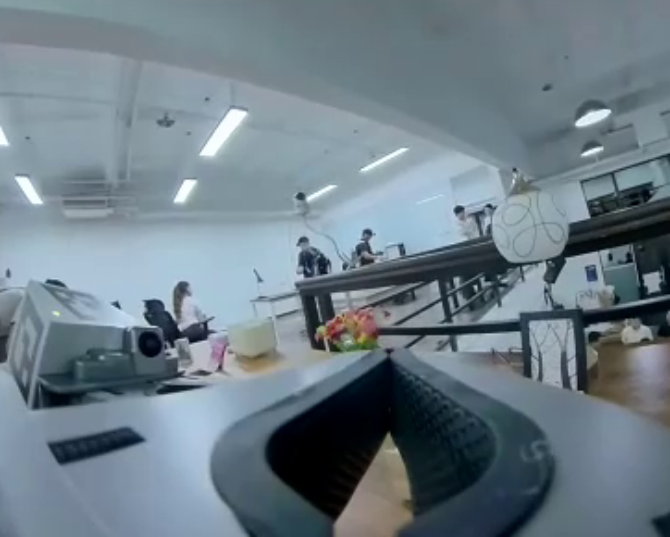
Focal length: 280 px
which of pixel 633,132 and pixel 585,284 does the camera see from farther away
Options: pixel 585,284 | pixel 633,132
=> pixel 585,284
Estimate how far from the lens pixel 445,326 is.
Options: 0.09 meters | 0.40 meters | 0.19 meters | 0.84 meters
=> 0.84 meters
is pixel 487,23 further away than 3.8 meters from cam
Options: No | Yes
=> No
